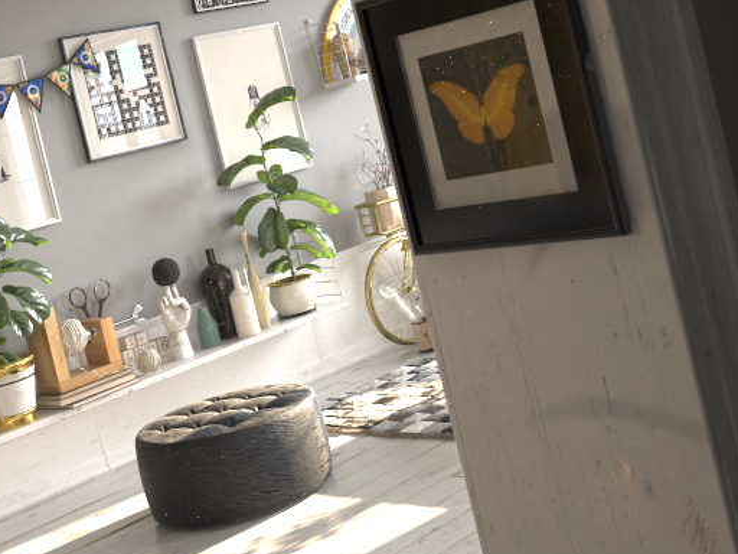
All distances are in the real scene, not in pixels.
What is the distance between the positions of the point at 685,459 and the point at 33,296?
4.30 metres

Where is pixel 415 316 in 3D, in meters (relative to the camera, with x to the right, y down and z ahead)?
(0.25, 0.20, 6.79)

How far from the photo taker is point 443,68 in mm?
1655

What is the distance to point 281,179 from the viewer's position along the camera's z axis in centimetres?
640

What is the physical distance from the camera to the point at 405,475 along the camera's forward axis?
4850 millimetres

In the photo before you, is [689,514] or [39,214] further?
[39,214]

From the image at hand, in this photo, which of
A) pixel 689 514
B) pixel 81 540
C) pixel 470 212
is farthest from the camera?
pixel 81 540

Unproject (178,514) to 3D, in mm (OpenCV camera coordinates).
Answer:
(-698, 857, 4788)

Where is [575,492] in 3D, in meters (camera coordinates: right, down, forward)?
(0.27, 0.28, 1.71)

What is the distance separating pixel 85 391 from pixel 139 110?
143 cm

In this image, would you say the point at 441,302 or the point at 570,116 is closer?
the point at 570,116

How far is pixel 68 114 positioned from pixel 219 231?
3.32ft

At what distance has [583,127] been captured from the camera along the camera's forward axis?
1523mm

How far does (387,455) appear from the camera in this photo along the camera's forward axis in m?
5.16

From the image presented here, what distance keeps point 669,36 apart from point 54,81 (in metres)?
4.75

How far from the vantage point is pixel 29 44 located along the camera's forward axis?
583 cm

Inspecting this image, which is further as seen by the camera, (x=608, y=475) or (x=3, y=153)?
(x=3, y=153)

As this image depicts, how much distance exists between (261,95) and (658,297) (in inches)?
210

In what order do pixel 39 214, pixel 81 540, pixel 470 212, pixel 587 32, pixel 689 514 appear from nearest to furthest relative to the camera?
pixel 587 32, pixel 689 514, pixel 470 212, pixel 81 540, pixel 39 214

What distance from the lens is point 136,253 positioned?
6.17 m

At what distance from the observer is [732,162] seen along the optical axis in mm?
1696

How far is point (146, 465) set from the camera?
485 centimetres

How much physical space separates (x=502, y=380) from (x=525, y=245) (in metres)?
0.20
